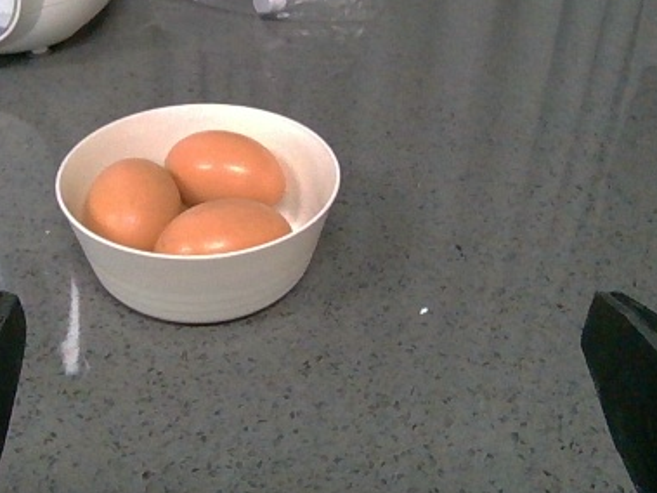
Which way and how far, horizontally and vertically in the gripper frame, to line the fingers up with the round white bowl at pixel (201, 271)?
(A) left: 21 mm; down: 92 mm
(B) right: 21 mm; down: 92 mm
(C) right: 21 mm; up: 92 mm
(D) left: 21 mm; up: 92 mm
A

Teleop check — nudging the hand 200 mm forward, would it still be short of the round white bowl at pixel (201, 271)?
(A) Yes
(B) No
B

